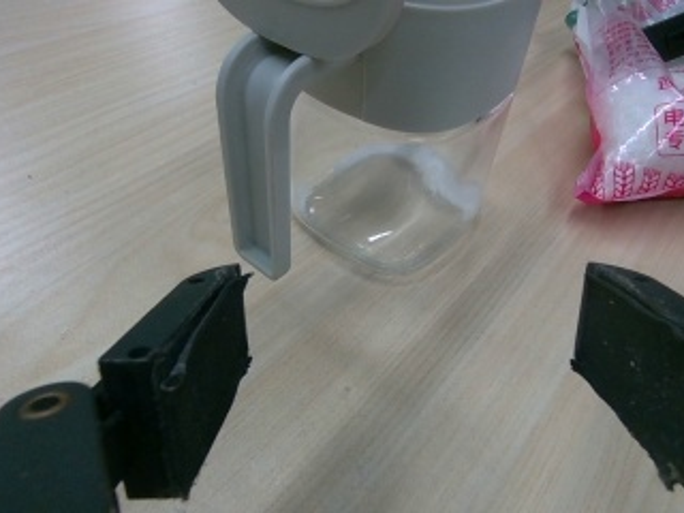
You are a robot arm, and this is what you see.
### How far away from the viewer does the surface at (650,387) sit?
roughly 0.074 m

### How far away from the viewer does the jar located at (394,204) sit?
roughly 0.218 m

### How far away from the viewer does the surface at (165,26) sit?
roughly 0.354 m

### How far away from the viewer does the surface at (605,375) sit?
roughly 0.086 m

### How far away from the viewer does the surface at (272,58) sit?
roughly 0.118 m

